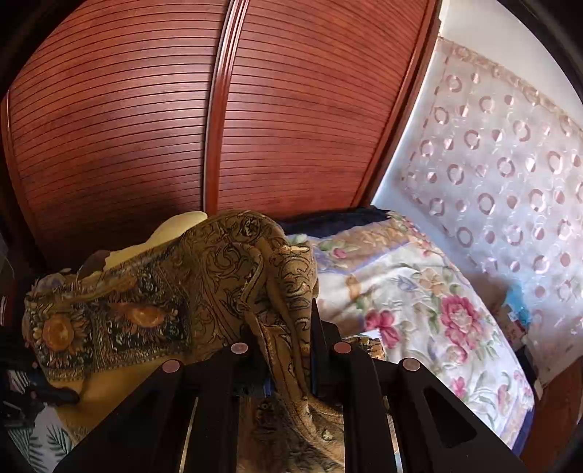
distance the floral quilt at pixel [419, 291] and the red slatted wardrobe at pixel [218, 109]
839 mm.
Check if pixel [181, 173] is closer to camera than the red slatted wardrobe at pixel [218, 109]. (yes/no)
No.
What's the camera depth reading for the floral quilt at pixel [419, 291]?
720 mm.
